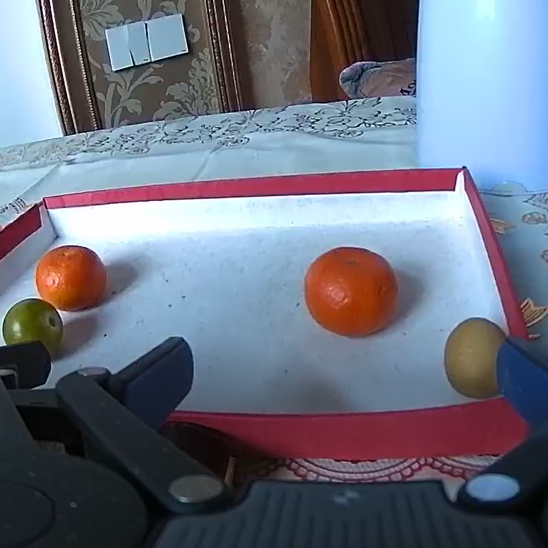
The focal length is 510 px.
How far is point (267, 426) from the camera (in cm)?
15.6
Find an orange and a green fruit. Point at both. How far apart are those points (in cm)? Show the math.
Orange: at (350, 288), depth ~ 21.5 cm
Green fruit: at (33, 319), depth ~ 21.8 cm
Difference across the image ~ 16.1 cm
Depth difference = 21.8 - 21.5 = 0.3 cm
Straight-line distance = sqrt(difference across the image**2 + depth difference**2) = sqrt(16.1**2 + 0.3**2) = 16.1 cm
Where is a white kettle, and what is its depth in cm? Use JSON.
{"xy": [513, 83], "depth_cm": 33.6}
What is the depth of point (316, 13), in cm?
118.3
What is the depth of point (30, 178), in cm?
50.8
